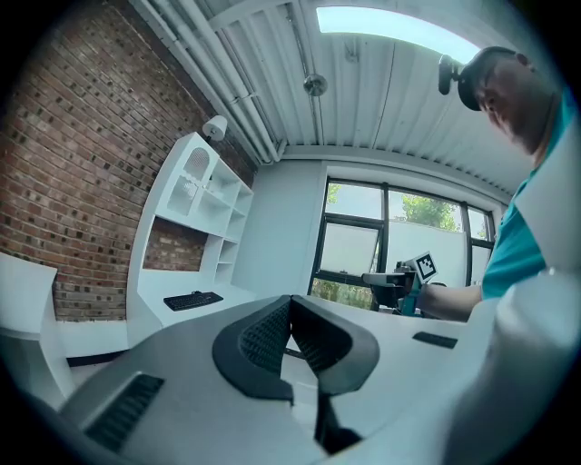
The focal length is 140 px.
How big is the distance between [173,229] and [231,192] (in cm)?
68.9

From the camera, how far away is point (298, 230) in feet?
5.834

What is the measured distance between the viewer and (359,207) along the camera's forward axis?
2.016 metres

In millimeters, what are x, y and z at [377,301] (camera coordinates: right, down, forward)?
(235, 187, 314)

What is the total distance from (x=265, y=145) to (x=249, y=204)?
0.892 m

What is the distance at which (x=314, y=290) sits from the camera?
75.91 inches

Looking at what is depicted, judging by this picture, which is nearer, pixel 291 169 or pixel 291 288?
pixel 291 288

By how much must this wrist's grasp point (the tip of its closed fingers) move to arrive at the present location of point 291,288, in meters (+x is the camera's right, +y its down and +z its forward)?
(0.007, 0.637, 1.509)

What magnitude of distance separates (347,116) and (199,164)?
1.749 meters

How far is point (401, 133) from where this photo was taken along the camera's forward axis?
4.132 feet

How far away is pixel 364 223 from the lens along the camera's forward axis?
1879 millimetres

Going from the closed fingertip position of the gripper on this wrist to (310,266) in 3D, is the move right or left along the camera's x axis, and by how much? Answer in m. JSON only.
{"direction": "right", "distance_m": 0.240}

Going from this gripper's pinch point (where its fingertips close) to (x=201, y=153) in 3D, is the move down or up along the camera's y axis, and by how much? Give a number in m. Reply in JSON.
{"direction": "up", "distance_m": 0.660}

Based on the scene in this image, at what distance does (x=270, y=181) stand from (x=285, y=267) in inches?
52.63

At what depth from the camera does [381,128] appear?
51.93 inches

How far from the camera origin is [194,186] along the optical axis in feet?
2.877

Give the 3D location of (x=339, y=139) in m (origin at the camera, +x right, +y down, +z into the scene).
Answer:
(0.702, -1.353, 1.708)

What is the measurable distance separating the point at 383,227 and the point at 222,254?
2.220 m

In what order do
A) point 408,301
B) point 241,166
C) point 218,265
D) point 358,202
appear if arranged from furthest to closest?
point 358,202
point 241,166
point 218,265
point 408,301

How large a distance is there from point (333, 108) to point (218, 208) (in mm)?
1797

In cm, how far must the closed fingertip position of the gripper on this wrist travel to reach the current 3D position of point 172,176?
105.6

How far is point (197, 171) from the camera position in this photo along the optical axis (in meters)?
0.868

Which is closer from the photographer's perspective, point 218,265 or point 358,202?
point 218,265

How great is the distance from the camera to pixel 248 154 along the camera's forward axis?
1.888 metres

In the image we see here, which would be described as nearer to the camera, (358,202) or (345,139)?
(345,139)

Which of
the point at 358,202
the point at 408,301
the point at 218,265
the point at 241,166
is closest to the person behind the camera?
the point at 408,301

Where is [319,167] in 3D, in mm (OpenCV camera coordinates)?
(433, -990, 1951)
